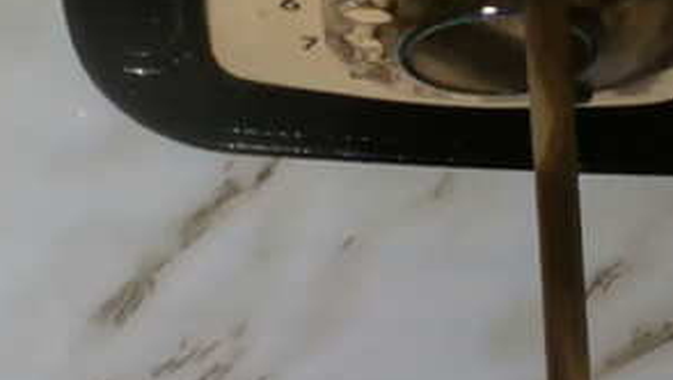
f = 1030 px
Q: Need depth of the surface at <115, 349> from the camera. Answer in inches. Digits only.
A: 17.4
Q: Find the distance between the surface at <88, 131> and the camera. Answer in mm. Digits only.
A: 359
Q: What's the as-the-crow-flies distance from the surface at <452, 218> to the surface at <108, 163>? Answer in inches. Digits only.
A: 5.0
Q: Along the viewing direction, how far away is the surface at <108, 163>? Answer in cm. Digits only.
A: 37.0
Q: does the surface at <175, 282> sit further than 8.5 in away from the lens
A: yes
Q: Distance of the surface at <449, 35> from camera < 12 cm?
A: no
